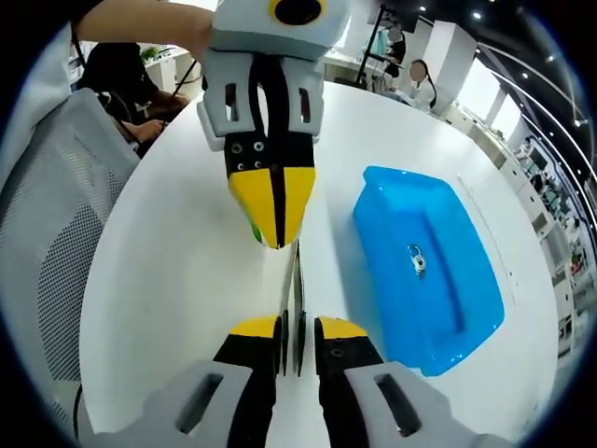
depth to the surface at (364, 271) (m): 0.161
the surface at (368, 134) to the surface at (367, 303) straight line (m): 0.294
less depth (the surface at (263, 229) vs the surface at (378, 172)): surface at (263, 229)
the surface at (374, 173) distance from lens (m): 0.156
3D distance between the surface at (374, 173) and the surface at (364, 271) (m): 0.085
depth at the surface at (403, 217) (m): 0.202
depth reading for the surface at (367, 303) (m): 0.145
